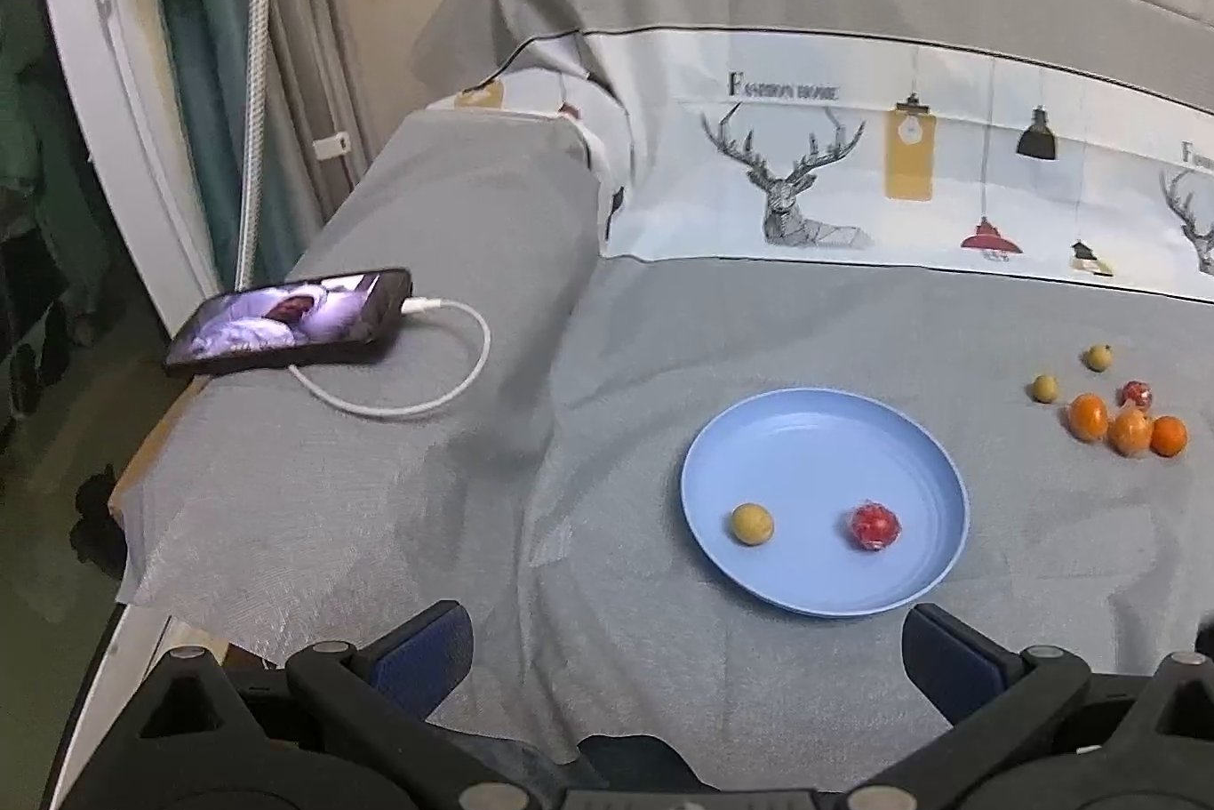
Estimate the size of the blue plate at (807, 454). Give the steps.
True size ≈ 20.1 cm
Edges: (682, 503), (968, 503)
Size in pixels = 968 − 682 = 286 px
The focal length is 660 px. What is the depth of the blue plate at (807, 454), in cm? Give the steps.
Depth = focal length × true size / size in pixels = 660 × 20.1 / 286 = 46.4 cm
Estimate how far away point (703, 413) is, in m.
0.520
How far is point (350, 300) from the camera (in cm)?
34.3
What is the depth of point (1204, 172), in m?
0.648
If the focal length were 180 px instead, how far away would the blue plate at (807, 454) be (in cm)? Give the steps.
Depth = focal length × true size / size in pixels = 180 × 20.1 / 286 = 12.7 cm
